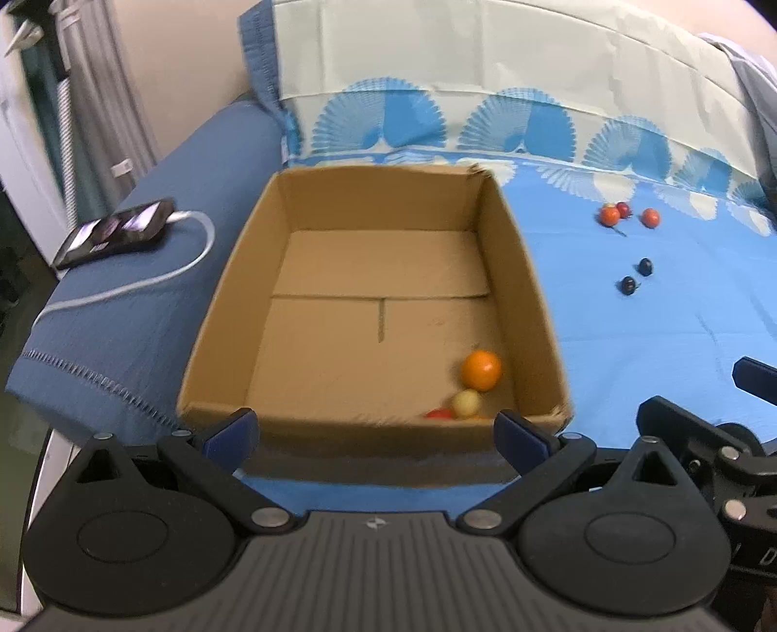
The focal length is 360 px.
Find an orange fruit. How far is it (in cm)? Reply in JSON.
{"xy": [481, 367], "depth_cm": 31.5}
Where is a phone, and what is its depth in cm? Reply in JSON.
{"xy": [133, 229], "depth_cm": 30.4}
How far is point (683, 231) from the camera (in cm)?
52.7
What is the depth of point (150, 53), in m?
0.612
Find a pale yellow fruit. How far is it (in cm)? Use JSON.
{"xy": [465, 402], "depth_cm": 30.5}
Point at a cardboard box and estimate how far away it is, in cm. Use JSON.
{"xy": [360, 284], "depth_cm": 43.7}
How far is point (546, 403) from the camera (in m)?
0.250
